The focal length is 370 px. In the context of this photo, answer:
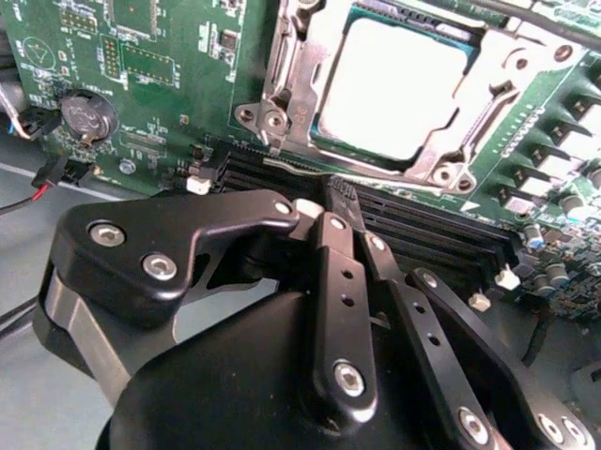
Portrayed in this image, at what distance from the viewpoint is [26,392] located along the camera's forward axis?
127mm

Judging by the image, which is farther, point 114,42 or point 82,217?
point 114,42

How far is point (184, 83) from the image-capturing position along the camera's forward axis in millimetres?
144

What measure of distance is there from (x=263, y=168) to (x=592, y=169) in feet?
0.423

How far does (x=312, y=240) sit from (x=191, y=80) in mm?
81

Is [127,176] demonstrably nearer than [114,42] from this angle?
No

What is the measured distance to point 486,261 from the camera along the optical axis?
17.3 cm

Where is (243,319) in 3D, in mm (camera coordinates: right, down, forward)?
(-11, 20, 75)

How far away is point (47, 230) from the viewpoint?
171mm

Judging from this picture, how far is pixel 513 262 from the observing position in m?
0.161

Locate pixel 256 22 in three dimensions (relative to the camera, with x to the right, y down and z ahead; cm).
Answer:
(-1.4, -6.7, 12.3)

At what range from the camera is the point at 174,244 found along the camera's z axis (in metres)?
0.079

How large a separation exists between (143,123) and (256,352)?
0.127 m

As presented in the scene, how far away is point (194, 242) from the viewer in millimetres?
83

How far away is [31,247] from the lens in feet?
0.540

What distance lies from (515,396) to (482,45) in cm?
9.7

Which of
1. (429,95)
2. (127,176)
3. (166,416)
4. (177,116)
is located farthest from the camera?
(127,176)
